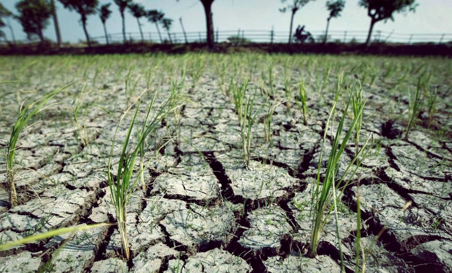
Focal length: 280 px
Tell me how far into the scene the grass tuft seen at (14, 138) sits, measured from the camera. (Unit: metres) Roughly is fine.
About 0.65 metres.

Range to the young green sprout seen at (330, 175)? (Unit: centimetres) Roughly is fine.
About 60 centimetres.

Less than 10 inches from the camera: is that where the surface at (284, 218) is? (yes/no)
No.

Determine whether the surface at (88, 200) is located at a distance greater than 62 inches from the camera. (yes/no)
No.

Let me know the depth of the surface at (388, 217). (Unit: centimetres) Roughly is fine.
About 67 centimetres.

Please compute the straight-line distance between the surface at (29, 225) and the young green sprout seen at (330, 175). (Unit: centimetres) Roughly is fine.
About 68 centimetres.

